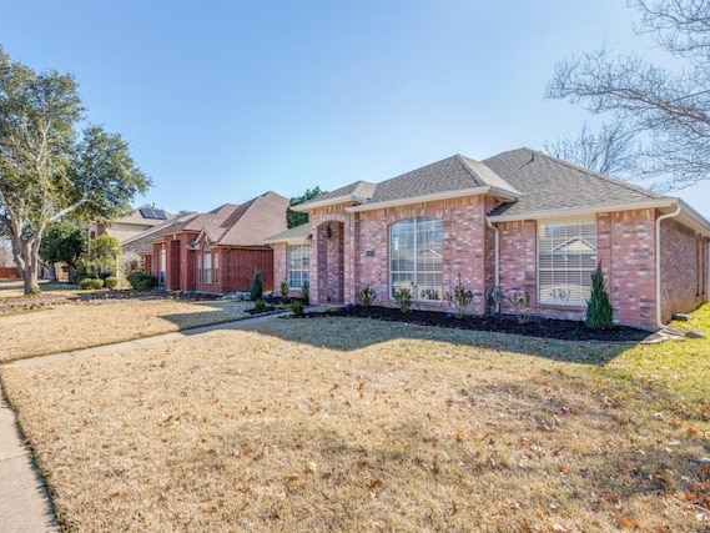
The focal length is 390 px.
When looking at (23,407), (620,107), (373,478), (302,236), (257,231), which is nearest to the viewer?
(373,478)

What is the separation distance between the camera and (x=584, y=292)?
1064 cm

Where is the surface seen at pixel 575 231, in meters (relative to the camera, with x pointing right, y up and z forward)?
(6.10, 0.97, 10.73)

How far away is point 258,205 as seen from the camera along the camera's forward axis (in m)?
26.6

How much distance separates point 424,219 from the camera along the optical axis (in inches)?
516

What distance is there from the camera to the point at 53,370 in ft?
22.9

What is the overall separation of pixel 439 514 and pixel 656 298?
9.52 metres

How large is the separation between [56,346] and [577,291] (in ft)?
43.8

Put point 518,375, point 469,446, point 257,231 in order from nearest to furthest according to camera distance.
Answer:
point 469,446 < point 518,375 < point 257,231

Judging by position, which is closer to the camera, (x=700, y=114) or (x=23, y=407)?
(x=23, y=407)

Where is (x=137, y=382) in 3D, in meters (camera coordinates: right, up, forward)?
(-3.48, -1.86, 6.13)

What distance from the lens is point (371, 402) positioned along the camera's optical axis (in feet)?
17.0

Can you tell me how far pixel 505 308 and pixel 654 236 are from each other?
4104mm

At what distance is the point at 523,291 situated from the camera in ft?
37.5

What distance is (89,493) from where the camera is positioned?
10.3 ft

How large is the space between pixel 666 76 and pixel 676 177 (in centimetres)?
208

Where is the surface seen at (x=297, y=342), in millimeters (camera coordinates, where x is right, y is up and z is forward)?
(-1352, -1789, 9039)

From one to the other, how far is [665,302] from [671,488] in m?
9.33

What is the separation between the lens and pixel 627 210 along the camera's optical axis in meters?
9.78

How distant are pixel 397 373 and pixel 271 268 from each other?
64.2 feet

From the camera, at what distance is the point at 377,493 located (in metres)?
3.16

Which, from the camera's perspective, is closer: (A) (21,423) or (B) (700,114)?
(A) (21,423)

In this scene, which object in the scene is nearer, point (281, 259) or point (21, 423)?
point (21, 423)
